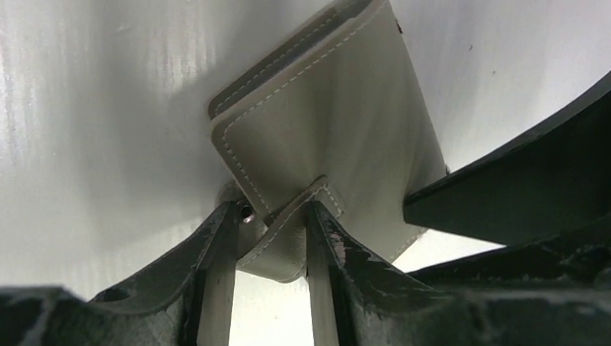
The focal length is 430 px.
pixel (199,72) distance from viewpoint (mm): 135
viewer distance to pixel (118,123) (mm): 127
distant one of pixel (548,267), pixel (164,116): pixel (164,116)
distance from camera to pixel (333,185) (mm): 154
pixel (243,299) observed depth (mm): 172
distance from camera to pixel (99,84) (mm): 121
